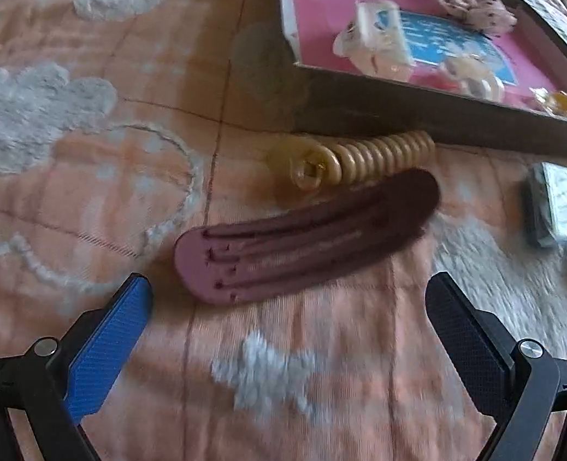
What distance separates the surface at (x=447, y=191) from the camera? ~15.2 centimeters
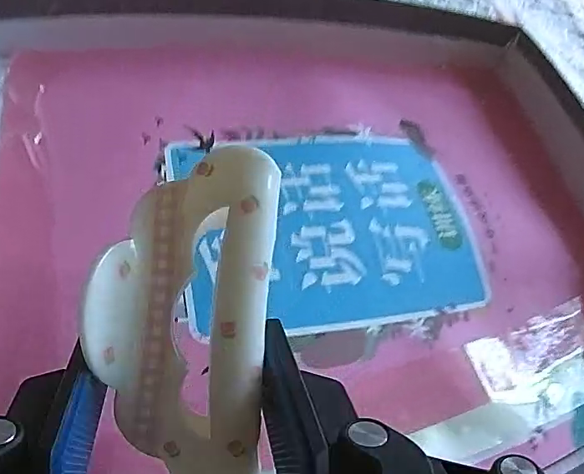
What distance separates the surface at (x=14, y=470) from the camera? ~6.5 centimeters
